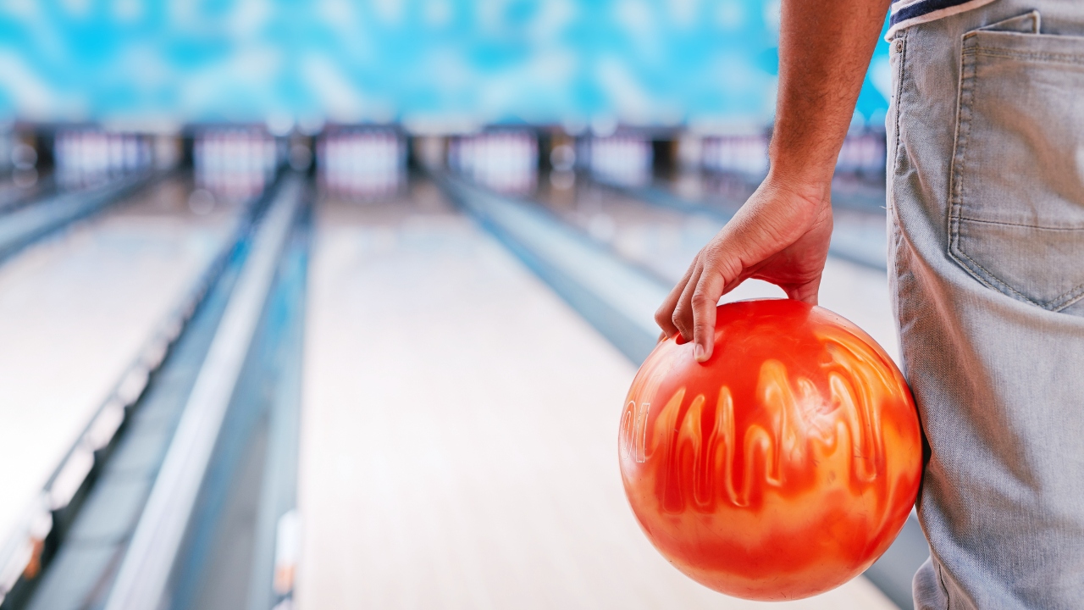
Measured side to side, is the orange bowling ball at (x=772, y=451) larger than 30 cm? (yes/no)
no
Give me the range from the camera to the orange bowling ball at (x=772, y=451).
around 30.4 in
